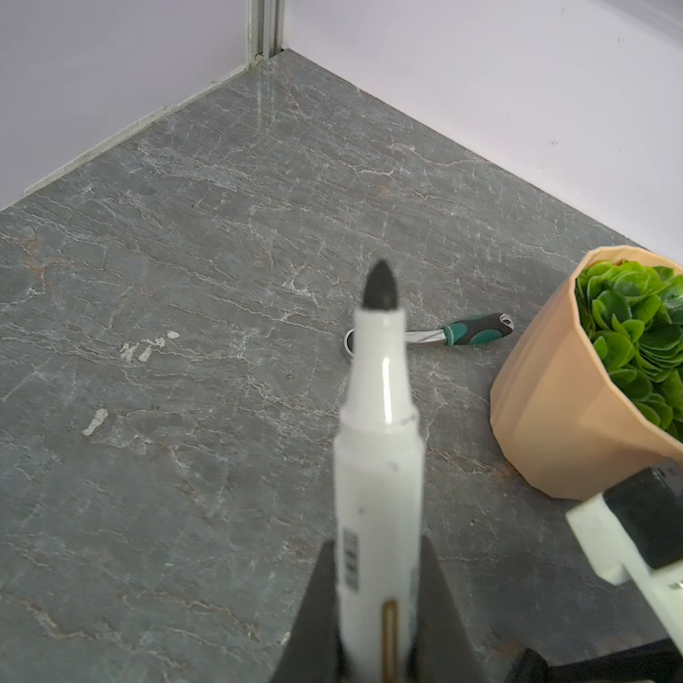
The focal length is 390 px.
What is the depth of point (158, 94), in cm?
39.8
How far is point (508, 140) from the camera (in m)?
0.500
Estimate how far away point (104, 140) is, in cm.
35.6
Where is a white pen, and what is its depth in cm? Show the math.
Location: (384, 640)
Endpoints: (334, 477), (423, 477)
Size in the image = 423 - 334 = 89 px
Real size ~ 1.3 cm
Distance = focal length * real size / size in the image = 390 * 1.3 / 89 = 5.7 cm
